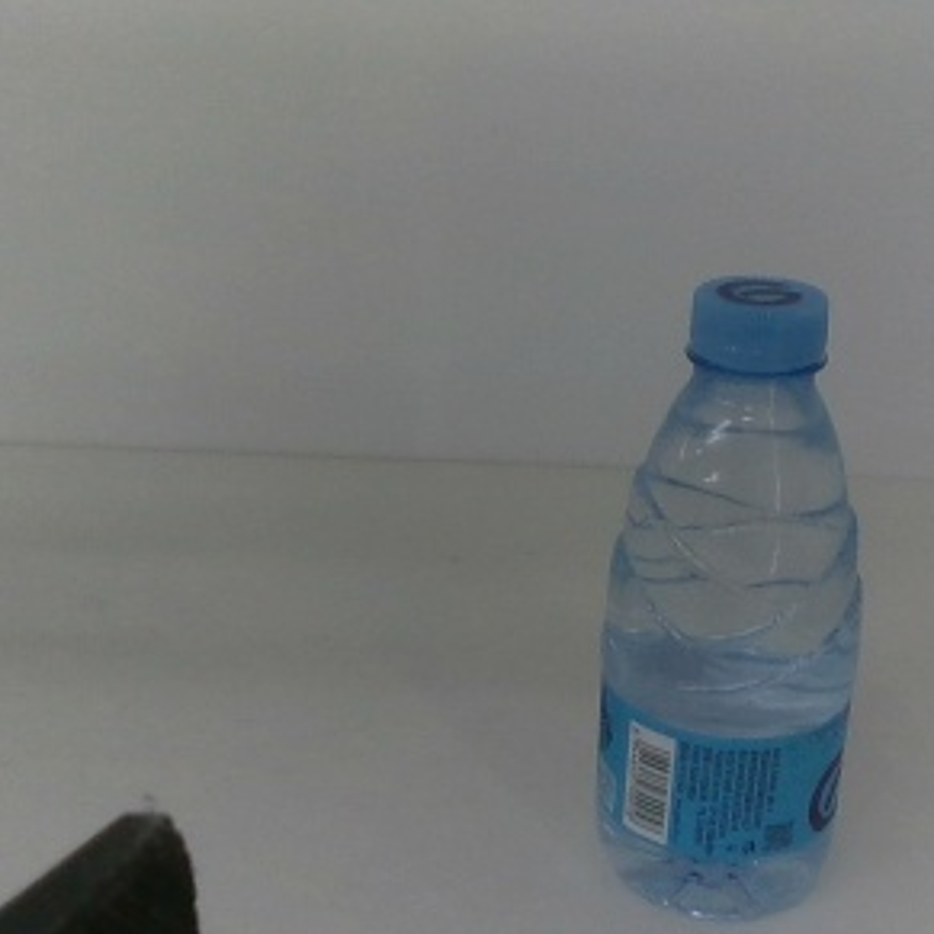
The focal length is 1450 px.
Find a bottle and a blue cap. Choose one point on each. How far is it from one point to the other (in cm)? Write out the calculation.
Bottle: at (733, 572), depth ≈ 34.5 cm
Blue cap: at (762, 316), depth ≈ 32.5 cm
Offset in the image plane ≈ 5.8 cm
Depth offset = 34.5 - 32.5 = 2.0 cm
Total distance = √(offset in the image plane² + depth offset²) = √(5.8² + 2.0²) = 6.1 cm
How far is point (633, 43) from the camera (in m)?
0.556
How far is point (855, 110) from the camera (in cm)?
56.6
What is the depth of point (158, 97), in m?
0.572
